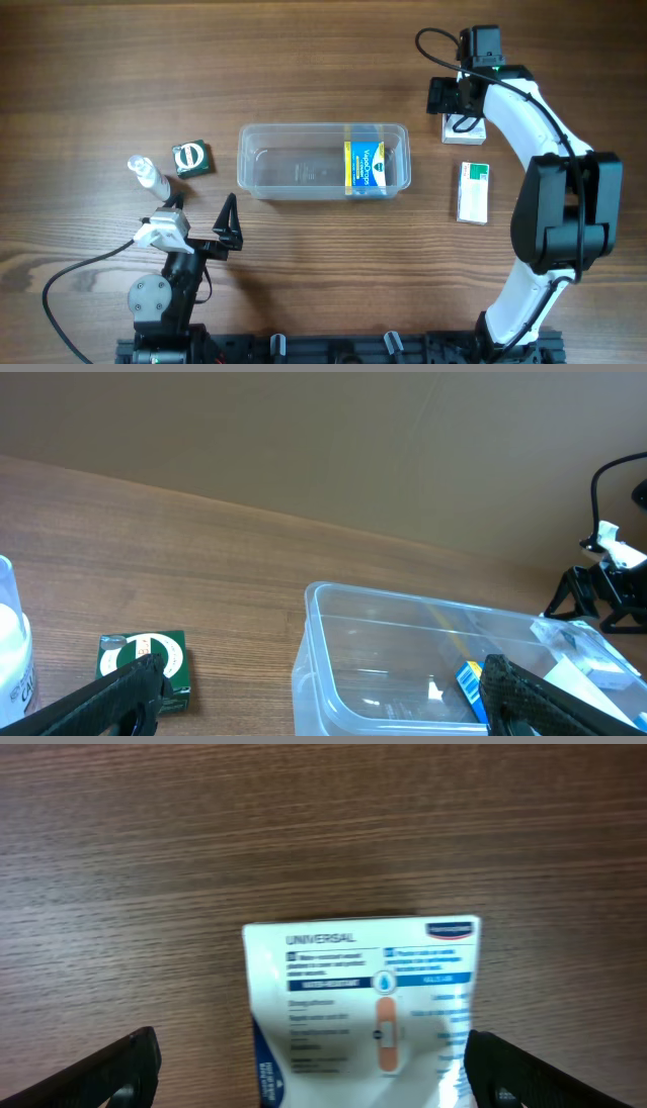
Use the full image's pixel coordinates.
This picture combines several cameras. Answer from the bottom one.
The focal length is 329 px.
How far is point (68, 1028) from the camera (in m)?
0.14
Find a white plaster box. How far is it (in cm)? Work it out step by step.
Location: (364, 1001)
Opposite edges: (251, 1011), (469, 1011)
Apparent size = 469 − 251 = 218 px
Real size ≈ 7.3 cm
Distance = focal length × real size ÷ apparent size = 329 × 7.3 ÷ 218 = 11.0 cm
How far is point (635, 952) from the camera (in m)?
0.16
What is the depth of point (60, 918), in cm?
14.1
